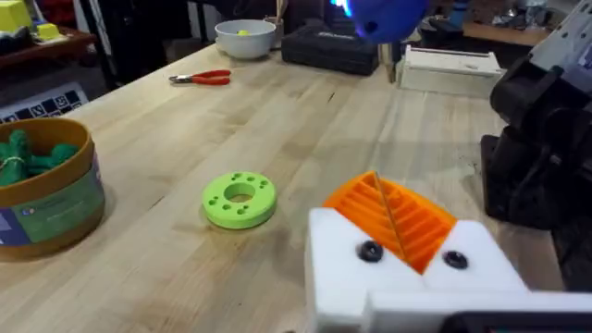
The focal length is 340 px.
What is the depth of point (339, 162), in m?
0.50
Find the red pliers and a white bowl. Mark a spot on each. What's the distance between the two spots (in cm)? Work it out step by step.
Red pliers: pixel (215, 78), depth ≈ 74.4 cm
White bowl: pixel (250, 46), depth ≈ 80.5 cm
Difference across the image ≈ 11.5 cm
Depth difference = 80.5 - 74.4 = 6.1 cm
Total distance = √(difference across the image² + depth difference²) = √(11.5² + 6.1²) = 13.0 cm
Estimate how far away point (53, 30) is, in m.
1.34
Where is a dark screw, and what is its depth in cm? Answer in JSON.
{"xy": [366, 251], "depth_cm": 12.7}
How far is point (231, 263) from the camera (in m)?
0.35
